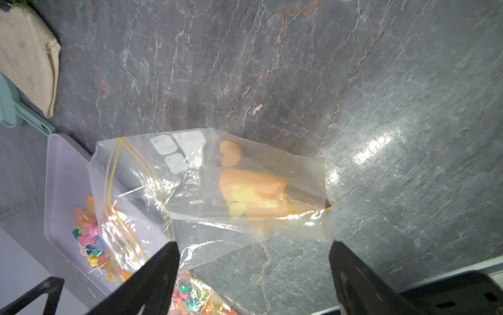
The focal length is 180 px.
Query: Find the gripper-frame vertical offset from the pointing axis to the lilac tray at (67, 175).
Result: down 8.4 centimeters
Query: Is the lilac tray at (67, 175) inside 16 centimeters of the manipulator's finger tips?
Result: no
